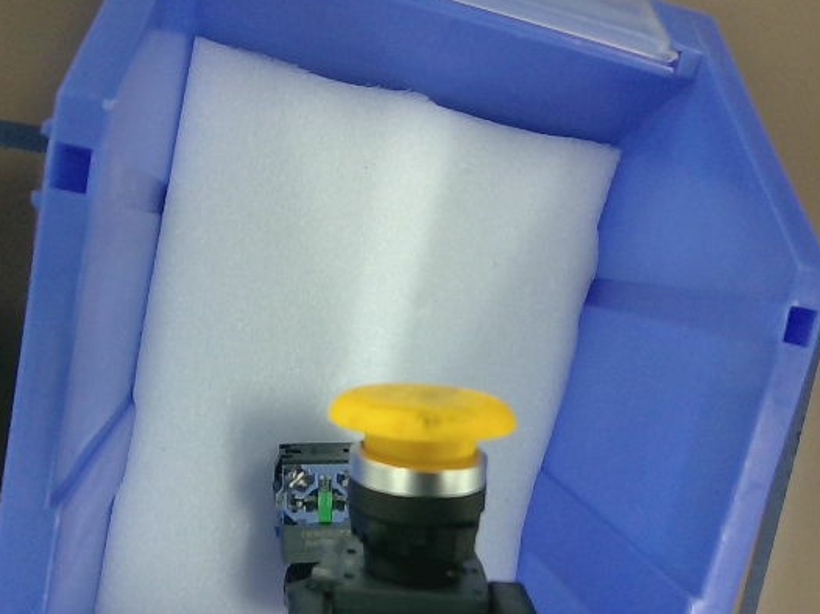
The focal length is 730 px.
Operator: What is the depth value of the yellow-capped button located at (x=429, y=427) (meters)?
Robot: Close to 0.152 meters.
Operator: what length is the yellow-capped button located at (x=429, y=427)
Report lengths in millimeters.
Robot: It's 38 millimeters long.
